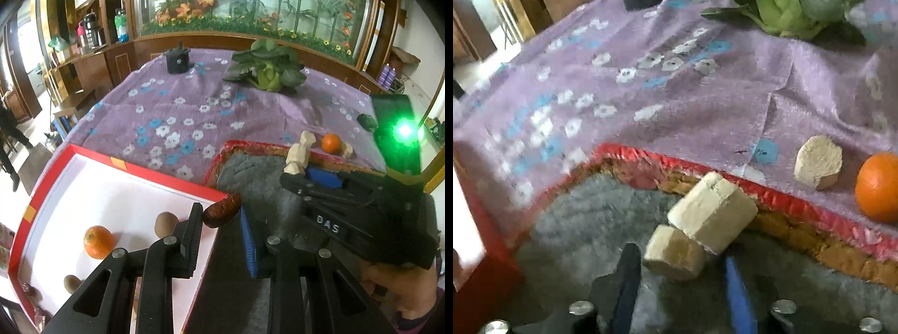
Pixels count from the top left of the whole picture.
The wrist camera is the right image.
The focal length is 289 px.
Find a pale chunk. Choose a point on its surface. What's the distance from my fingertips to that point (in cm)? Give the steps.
Where the fingertips would meet: pixel (679, 259), depth ≈ 12.9 cm
Pale chunk: pixel (676, 259), depth ≈ 10.7 cm
Forward = object depth - fingertip depth = 10.7 - 12.9 = -2.2 cm
Right of the fingertips ≈ -0.1 cm
Down from the fingertips ≈ -0.6 cm
Total distance = sqrt(forward^2 + right^2 + down^2) = sqrt((-2.2)^2 + (-0.1)^2 + (-0.6)^2) = 2.3 cm
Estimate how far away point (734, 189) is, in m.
0.110
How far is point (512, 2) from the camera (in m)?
1.484
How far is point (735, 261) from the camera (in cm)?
10.5
